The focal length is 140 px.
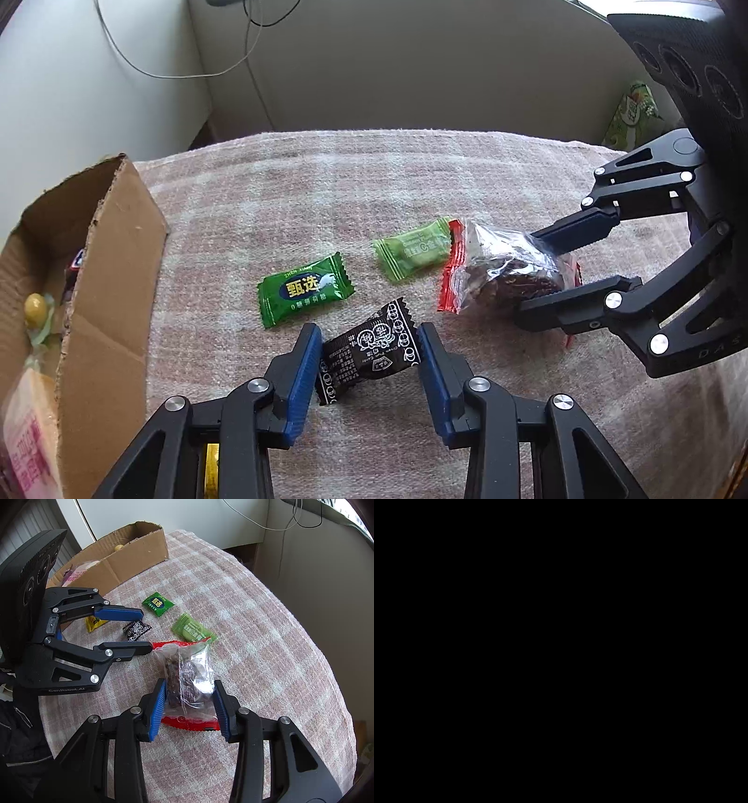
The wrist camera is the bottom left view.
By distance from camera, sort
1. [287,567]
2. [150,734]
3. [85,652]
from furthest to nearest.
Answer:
[287,567] → [85,652] → [150,734]

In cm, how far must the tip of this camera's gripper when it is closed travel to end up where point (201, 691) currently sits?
2.7

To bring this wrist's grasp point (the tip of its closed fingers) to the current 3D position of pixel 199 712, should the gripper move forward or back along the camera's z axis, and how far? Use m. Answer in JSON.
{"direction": "back", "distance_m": 0.028}

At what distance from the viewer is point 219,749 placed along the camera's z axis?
102 millimetres

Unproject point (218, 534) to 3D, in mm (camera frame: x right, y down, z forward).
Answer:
(106, -382, 374)

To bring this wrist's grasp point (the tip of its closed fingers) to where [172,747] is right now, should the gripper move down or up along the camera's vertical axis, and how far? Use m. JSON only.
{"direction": "down", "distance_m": 0.056}

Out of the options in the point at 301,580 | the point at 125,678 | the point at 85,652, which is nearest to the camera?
the point at 85,652

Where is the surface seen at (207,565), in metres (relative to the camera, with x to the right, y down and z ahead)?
(0.031, -0.128, 0.200)

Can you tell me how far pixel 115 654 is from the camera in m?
0.118

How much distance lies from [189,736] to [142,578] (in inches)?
9.03

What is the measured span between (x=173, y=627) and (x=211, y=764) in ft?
0.477

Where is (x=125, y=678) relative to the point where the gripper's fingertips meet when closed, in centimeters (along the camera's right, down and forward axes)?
(-6.7, -0.2, 1.1)

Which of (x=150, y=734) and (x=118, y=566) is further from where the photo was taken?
(x=118, y=566)

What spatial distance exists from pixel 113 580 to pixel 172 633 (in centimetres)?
14.1

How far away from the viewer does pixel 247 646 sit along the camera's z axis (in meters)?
0.139

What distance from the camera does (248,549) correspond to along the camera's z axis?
0.538 metres

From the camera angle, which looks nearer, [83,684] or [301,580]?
[83,684]

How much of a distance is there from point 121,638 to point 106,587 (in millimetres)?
106

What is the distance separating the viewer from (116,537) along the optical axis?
0.796 ft

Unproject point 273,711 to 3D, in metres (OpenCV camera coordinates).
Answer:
(0.081, 0.061, 0.108)

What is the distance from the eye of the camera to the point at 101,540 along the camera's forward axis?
0.738 feet

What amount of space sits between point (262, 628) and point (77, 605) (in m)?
0.204

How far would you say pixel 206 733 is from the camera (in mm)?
110

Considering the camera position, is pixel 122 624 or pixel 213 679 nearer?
pixel 213 679

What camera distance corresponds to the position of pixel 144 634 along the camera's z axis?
0.161 metres

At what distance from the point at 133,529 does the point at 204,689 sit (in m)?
0.379

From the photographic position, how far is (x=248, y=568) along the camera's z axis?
0.615 metres
